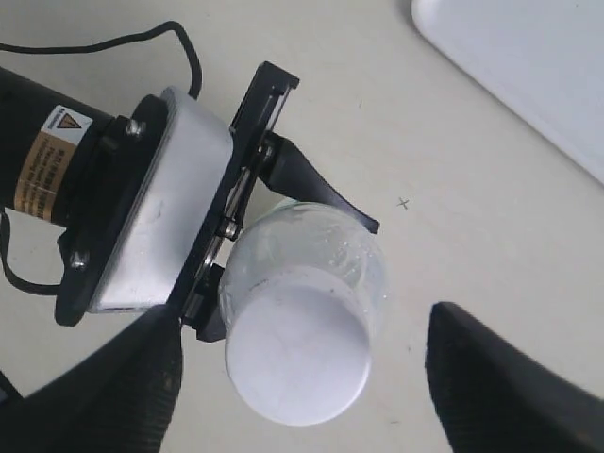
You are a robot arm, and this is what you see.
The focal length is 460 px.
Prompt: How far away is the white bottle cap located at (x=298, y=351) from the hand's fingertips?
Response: 0.007 meters from the fingertips.

